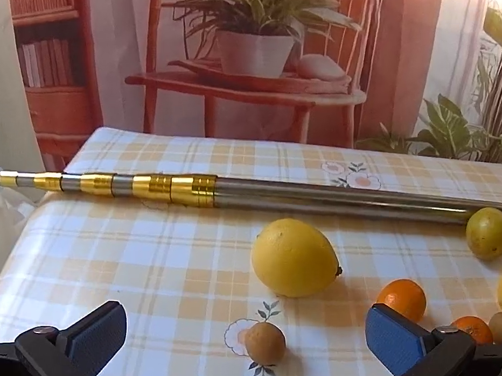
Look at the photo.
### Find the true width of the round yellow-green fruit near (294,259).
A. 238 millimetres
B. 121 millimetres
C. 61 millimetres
C

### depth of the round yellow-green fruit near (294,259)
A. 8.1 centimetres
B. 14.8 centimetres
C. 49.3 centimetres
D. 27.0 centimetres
D

